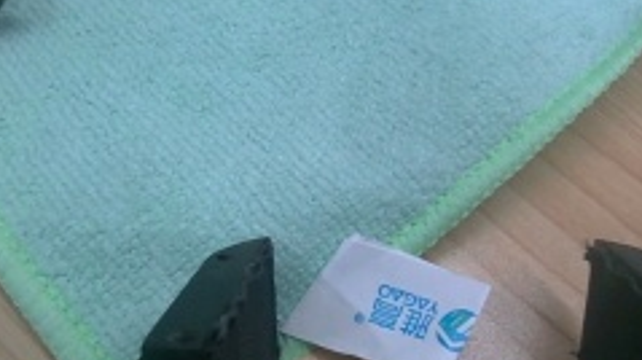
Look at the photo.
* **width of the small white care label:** 0.020 m.
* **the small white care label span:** 0.029 m.
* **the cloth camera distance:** 0.117 m.
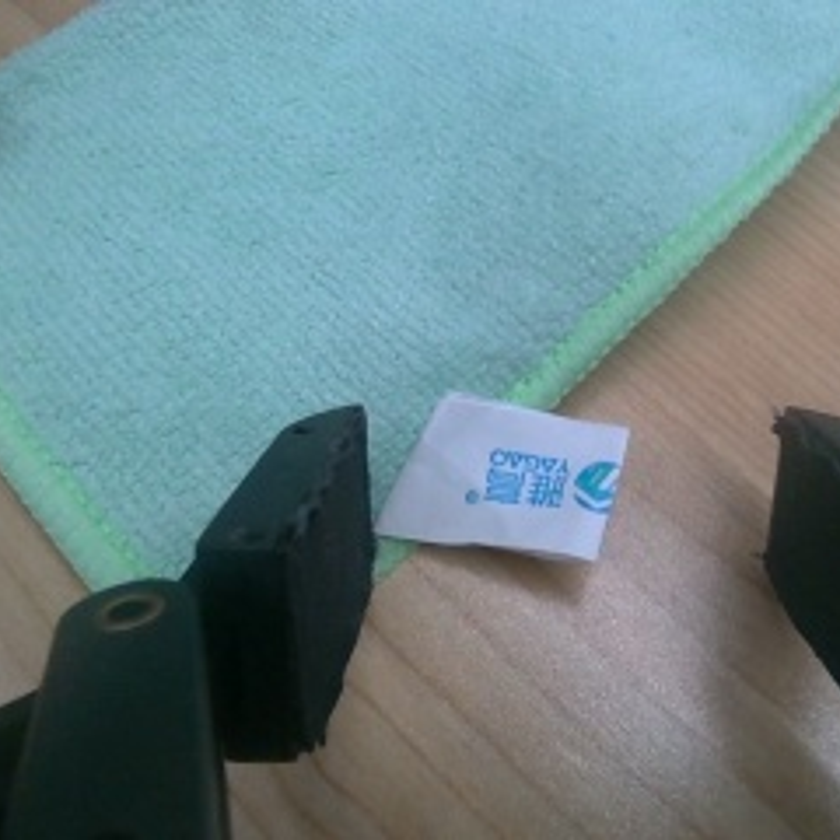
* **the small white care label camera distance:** 0.091 m.
